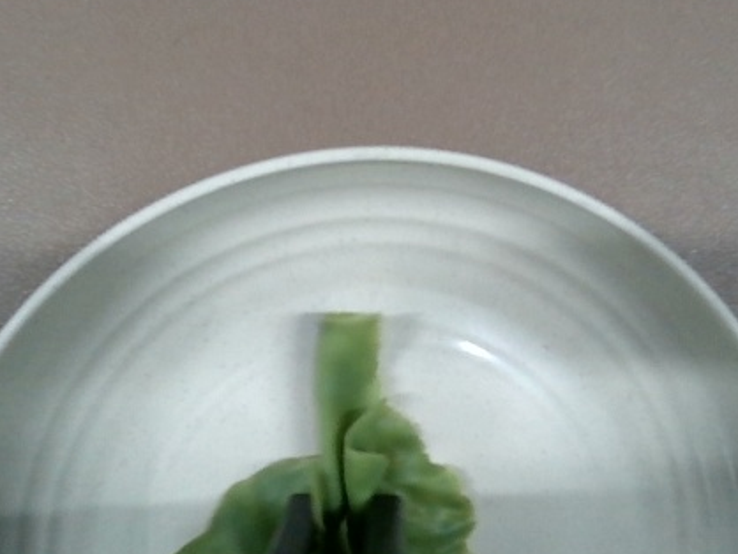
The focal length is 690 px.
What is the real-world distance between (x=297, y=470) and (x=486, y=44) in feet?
0.357

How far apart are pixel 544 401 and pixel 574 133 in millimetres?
65

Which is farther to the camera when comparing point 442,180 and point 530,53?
point 530,53

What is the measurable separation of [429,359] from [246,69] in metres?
0.080

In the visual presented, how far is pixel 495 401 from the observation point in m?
0.158

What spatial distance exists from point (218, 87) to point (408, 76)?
4.5 centimetres

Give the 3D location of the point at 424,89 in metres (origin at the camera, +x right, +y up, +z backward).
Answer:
(0.013, 0.045, -0.164)

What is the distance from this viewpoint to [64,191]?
16.2 centimetres

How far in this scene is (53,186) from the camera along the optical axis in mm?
161

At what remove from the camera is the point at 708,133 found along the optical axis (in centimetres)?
16.7

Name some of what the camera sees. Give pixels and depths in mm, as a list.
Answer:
- beige plate (611,399): 156 mm
- wrinkled green lettuce (384,468): 145 mm

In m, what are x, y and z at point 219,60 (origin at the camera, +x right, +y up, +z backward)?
(-0.035, 0.050, -0.162)

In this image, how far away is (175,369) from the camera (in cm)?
15.4

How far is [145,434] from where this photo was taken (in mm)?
155

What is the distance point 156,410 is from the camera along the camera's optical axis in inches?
6.10

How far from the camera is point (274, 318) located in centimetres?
15.6
